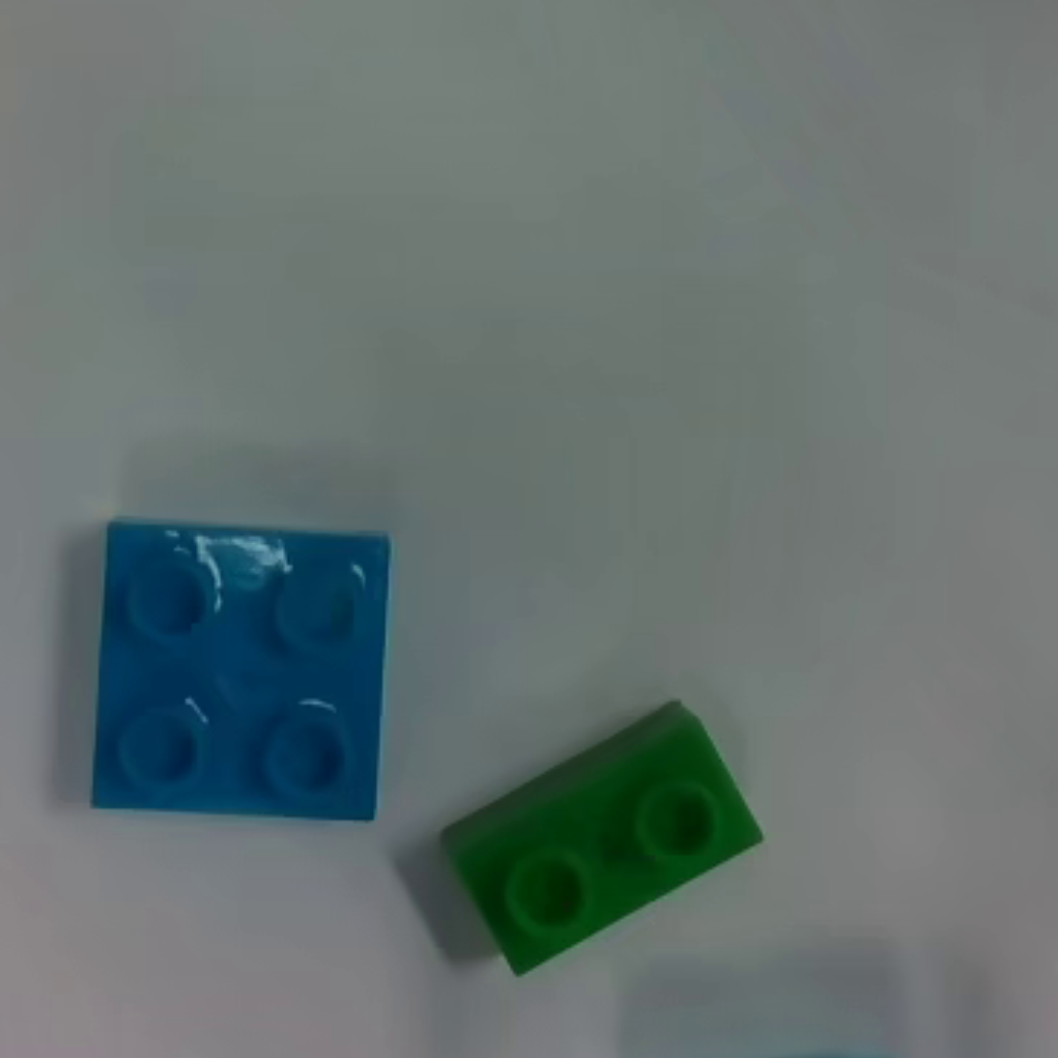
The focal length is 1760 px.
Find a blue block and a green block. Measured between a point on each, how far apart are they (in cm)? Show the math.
Blue block: at (244, 650), depth: about 19.3 cm
Green block: at (642, 813), depth: about 19.0 cm
Difference in the image plane: about 4.6 cm
Depth difference = 19.3 - 19.0 = 0.3 cm
Distance = sqrt(difference in the image plane^2 + depth difference^2) = sqrt(4.6^2 + 0.3^2) = 4.6 cm
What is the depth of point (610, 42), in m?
0.200
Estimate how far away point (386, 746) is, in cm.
20.0
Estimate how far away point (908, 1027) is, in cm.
20.0
